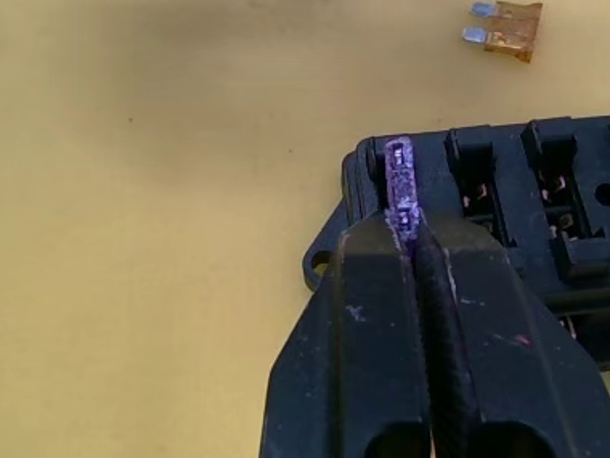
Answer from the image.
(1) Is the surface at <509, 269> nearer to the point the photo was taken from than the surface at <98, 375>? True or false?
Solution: true
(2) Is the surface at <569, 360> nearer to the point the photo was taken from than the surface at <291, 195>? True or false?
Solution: true
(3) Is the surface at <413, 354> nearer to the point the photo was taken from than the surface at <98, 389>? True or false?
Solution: true
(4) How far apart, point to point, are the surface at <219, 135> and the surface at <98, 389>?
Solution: 2.3 in
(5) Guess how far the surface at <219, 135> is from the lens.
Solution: 5.6 in
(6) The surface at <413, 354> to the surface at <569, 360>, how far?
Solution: 0.6 in
